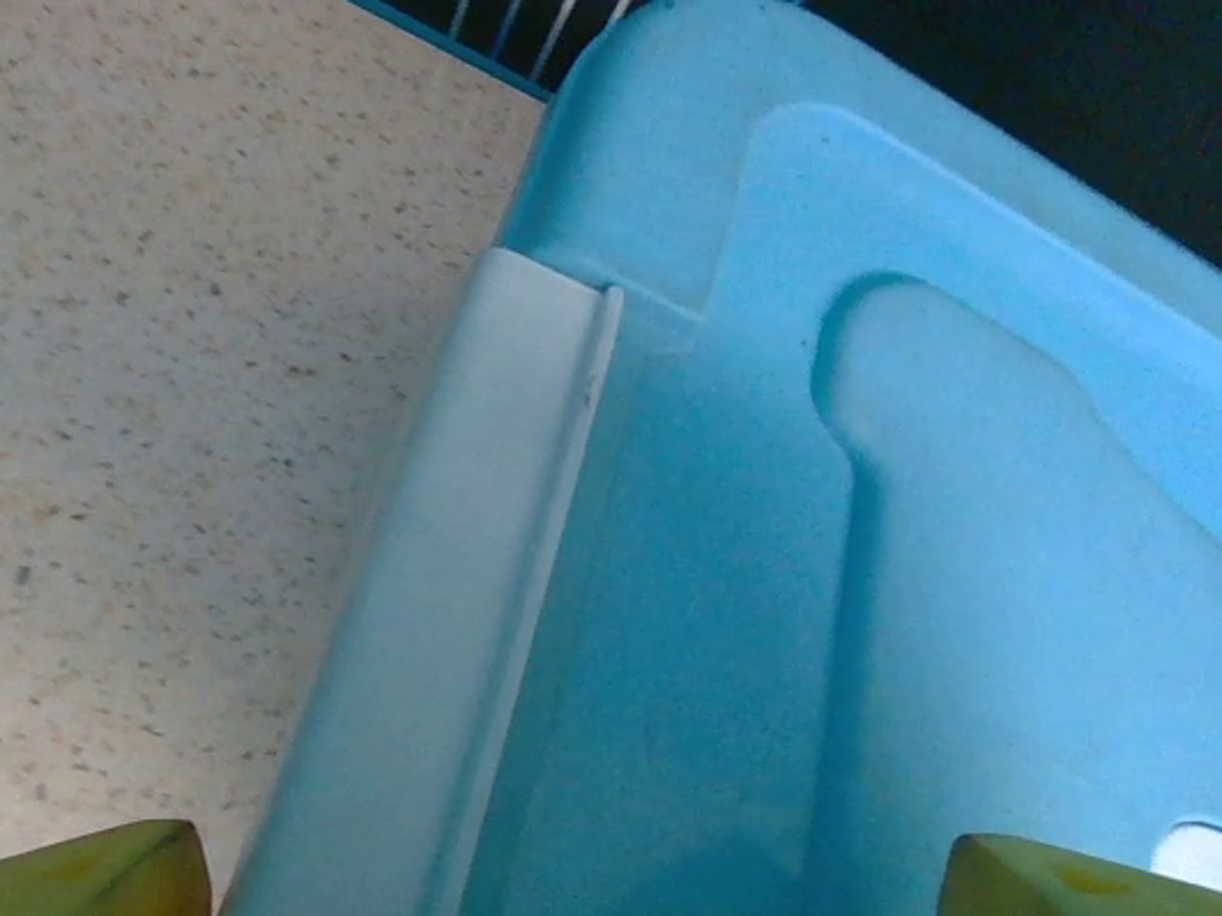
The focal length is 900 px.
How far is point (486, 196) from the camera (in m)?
0.333
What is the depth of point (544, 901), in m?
0.085
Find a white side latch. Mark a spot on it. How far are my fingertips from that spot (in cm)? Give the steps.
Where the fingertips would meet: at (573, 880), depth: about 9.3 cm
White side latch: at (472, 599), depth: about 8.8 cm
Forward = object depth - fingertip depth = 8.8 - 9.3 = -0.5 cm
Right of the fingertips: about -1.0 cm
Down from the fingertips: about -2.9 cm
Distance = sqrt(forward^2 + right^2 + down^2) = sqrt((-0.5)^2 + (-1.0)^2 + (-2.9)^2) = 3.1 cm
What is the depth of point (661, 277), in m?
0.111
